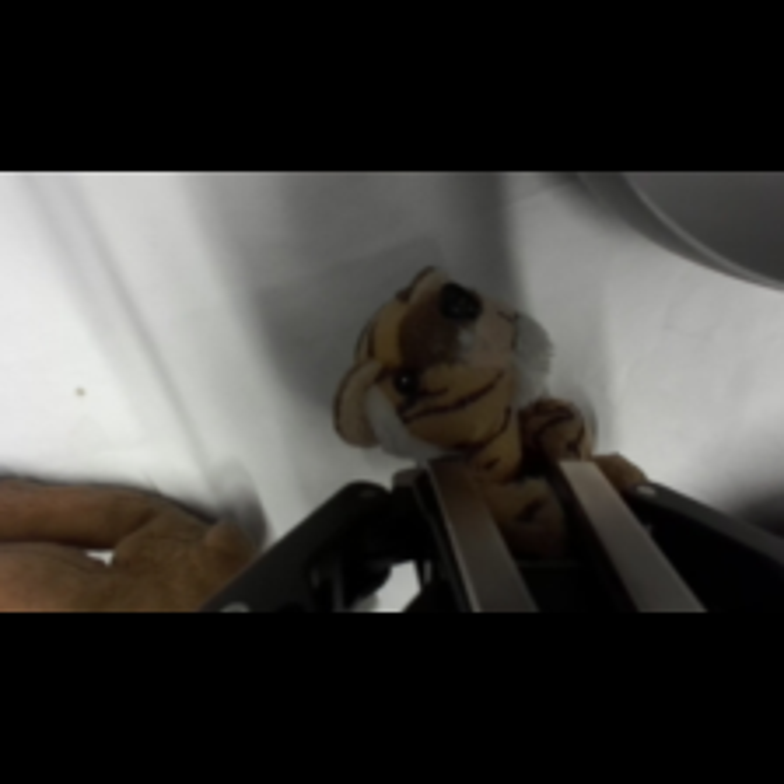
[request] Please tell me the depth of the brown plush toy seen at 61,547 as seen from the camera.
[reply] about 150 millimeters
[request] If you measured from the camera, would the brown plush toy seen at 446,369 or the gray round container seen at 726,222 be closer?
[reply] the brown plush toy
